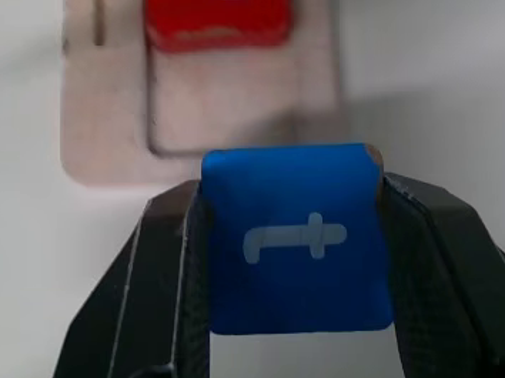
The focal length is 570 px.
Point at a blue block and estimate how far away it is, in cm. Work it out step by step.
Position in the image: (297, 256)
Endpoints: (289, 147), (302, 331)
Span in the image = √((302 − 289)² + (331 − 147)²) = 184 px
Actual span ≈ 3.1 cm
Depth = focal length × actual span ÷ span in the image = 570 × 3.1 ÷ 184 = 9.6 cm
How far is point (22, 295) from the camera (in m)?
0.123
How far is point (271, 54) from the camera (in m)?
0.129
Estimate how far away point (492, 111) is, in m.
0.129
